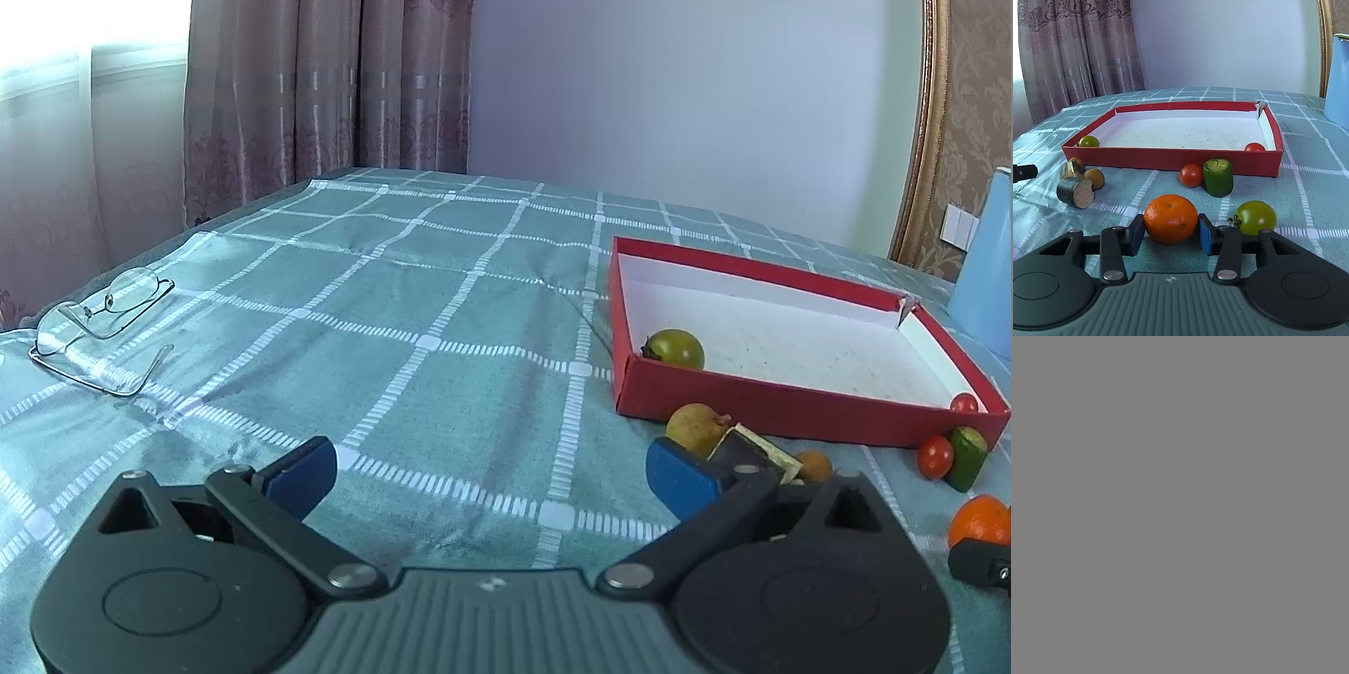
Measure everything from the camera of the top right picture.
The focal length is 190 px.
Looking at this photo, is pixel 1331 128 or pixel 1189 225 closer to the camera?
pixel 1189 225

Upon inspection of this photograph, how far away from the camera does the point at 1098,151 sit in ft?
0.796

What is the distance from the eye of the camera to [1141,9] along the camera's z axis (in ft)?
3.311

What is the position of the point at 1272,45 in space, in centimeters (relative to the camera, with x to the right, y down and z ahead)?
(50.9, -67.0, 81.6)

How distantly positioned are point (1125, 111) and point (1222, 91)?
334 millimetres

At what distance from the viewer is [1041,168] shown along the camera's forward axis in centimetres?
28.5

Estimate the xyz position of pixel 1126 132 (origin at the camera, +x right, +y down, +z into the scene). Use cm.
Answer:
(-10.2, -6.8, 35.4)

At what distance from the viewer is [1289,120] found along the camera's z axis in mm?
355

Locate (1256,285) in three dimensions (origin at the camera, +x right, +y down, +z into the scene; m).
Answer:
(0.024, 0.036, 0.049)

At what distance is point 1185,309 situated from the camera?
42mm

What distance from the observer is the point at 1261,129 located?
1.031ft

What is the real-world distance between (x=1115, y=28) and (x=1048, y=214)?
4.445 feet

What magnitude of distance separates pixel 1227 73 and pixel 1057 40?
3.306ft

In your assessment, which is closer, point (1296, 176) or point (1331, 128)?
point (1296, 176)

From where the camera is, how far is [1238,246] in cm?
7.5

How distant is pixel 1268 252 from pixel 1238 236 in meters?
0.019

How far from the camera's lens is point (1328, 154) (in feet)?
0.791

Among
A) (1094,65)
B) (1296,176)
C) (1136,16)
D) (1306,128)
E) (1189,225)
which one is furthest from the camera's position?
(1136,16)

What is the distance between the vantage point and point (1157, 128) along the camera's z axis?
351mm

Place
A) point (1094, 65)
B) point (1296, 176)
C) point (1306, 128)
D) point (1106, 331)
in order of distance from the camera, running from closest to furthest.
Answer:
point (1106, 331), point (1296, 176), point (1306, 128), point (1094, 65)

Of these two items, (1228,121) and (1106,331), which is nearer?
(1106,331)

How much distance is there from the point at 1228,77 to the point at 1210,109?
0.851 meters

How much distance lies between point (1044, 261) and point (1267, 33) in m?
1.193
